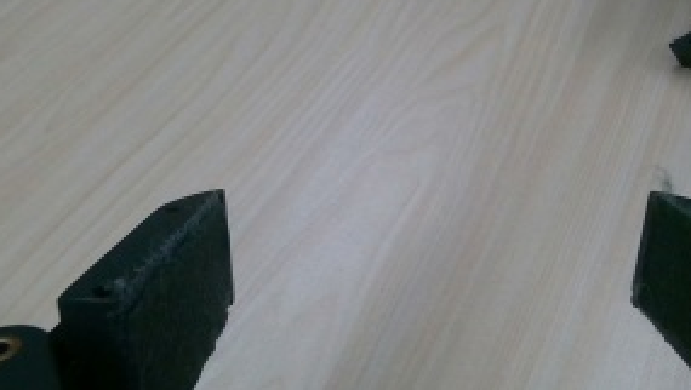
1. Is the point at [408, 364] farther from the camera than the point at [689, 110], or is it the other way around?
The point at [689, 110]
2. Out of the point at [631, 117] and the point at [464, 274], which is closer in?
The point at [464, 274]
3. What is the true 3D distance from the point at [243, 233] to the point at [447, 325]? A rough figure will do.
Roughly 10 cm
